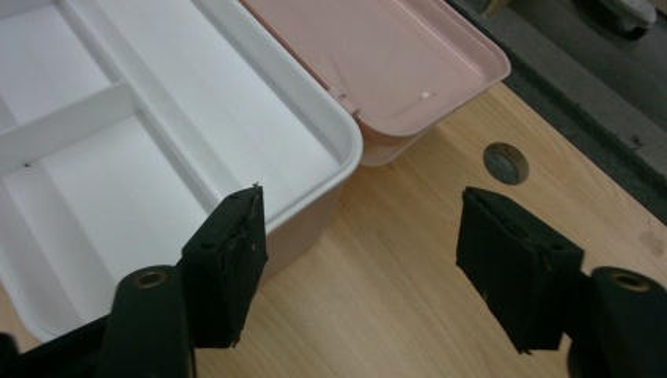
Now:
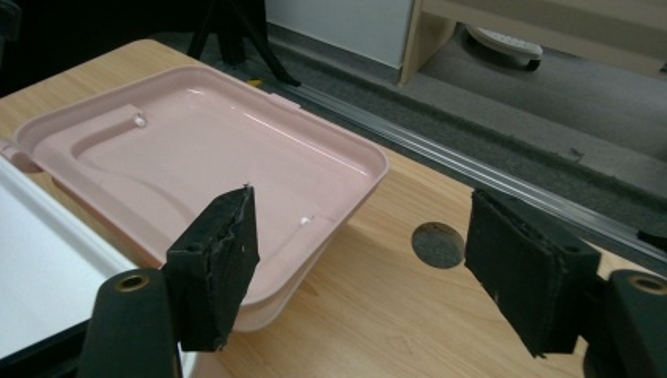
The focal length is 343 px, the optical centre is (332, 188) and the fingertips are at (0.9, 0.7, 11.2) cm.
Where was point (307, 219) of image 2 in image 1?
[429, 95]
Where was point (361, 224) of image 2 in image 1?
[444, 127]
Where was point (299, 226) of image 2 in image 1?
[420, 99]
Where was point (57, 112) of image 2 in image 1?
out of view
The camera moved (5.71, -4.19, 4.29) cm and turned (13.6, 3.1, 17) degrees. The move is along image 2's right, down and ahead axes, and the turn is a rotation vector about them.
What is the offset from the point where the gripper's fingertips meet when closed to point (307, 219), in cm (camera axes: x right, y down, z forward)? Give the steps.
Same point in image 1: (429, 95)
Lens distortion: small
Corrected for the turn = (429, 95) rotated by (-13.6, -3.1, -17) degrees = (388, 158)
Parallax in x = 388 - 307 = 81 px
Pixels from centre = 388 - 332 = 56 px
Depth = (focal length · move right - pixels from centre · move ahead) / parallax = (343 · 5.71 - 56 · 4.29) / 81 = (1958.53 - 240.24) / 81 = 1718.29 / 81 = 21.2 cm
Right of the camera = (x - centre x) · depth / focal length = (307 - 332) · 21.2 / 343 = -1.5 cm
Down from the camera = (y - centre y) · depth / focal length = (219 - 188) · 21.2 / 343 = 1.9 cm
From the fingertips = (right, down, depth) - fingertips = (-1.5, 1.9, 21.2) - (0.9, 0.7, 11.2) = (-2.4, 1.2, 10.0) cm
Is that point where the fingertips would close? no
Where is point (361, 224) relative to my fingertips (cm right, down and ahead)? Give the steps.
Same point in image 1: (444, 127)
Lens distortion: small
Corrected for the turn = (444, 127) rotated by (-13.6, -3.1, -17) degrees = (412, 182)
Parallax in x = 412 - 361 = 51 px
Pixels from centre = 412 - 332 = 80 px
Depth = (focal length · move right - pixels from centre · move ahead) / parallax = (343 · 5.71 - 80 · 4.29) / 51 = (1958.53 - 343.2) / 51 = 1615.33 / 51 = 31.7 cm
Right of the camera = (x - centre x) · depth / focal length = (361 - 332) · 31.7 / 343 = 2.7 cm
Down from the camera = (y - centre y) · depth / focal length = (224 - 188) · 31.7 / 343 = 3.3 cm
From the fingertips = (right, down, depth) - fingertips = (2.7, 3.3, 31.7) - (0.9, 0.7, 11.2) = (1.8, 2.6, 20.5) cm
Is that point where the fingertips would close? no
